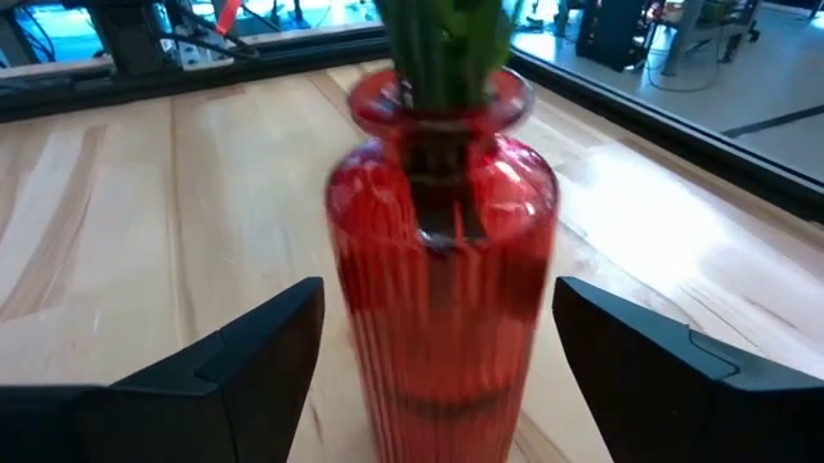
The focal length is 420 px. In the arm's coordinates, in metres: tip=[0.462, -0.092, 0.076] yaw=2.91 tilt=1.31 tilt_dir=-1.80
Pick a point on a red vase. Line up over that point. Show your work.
Red vase: at (439, 278)
Spot straight below the gripper: (442, 448)
Gap right in the picture ≈ -0.004 m
Gap up in the picture ≈ -0.021 m, after correcting for the viewing angle (in raw pixels, the point is above the landing spot)
Picture right, in the arm's axes = (cos(yaw), sin(yaw)) = (cos(2.91), sin(2.91)) = (-0.973, 0.230)
Picture up, in the arm's axes = (-sin(yaw), cos(yaw)) = (-0.230, -0.973)
Move = gap right · picture right + gap up · picture up = -0.004 · (-0.973, 0.230) + (-0.021) · (-0.230, -0.973) = (0.009, 0.020) m
Goal = tip + move = (0.462, -0.092) + (0.009, 0.020) = (0.471, -0.072) m
Length of the move = √(0.009² + 0.020²) = 0.022 m
Already lined up (within 0.02 m)? 0.022 ≥ 0.02, so no
